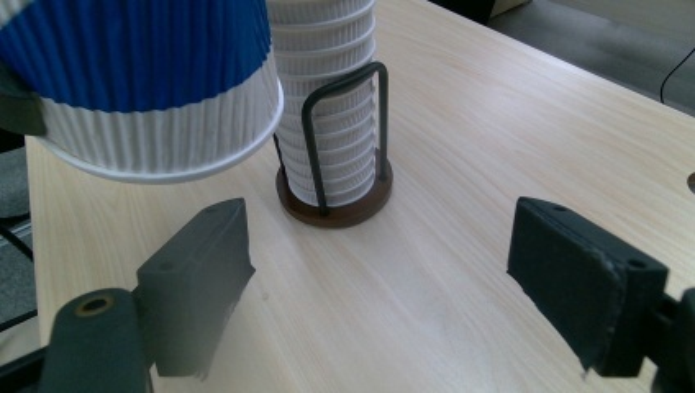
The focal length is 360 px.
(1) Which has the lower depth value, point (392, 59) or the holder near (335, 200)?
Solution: The holder near (335, 200).
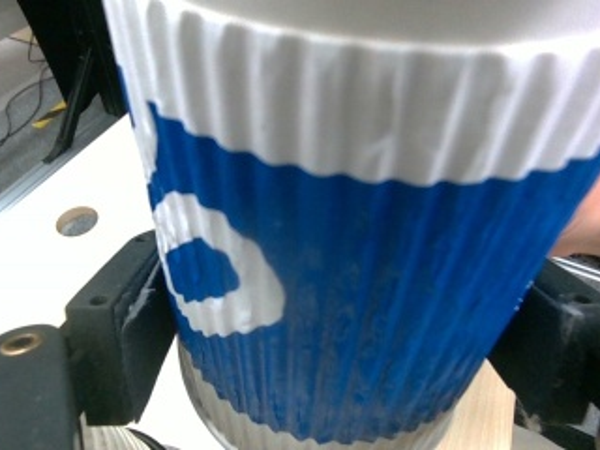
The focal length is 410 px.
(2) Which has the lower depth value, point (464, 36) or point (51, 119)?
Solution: Point (464, 36).
